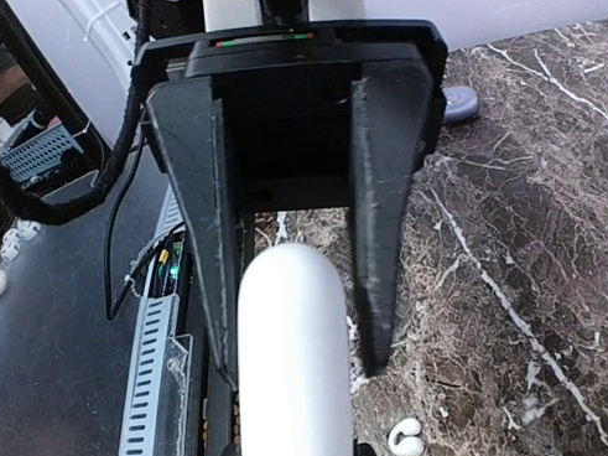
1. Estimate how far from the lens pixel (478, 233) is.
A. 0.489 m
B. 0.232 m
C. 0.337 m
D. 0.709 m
C.
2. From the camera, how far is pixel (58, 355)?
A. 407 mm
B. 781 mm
A.
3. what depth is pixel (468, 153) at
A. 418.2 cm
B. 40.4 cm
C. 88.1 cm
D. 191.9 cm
B.
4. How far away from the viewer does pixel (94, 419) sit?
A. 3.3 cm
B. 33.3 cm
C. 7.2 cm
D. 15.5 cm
B.
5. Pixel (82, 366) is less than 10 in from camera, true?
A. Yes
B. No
B.
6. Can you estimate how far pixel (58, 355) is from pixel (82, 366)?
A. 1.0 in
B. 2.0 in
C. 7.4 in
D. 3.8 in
B.
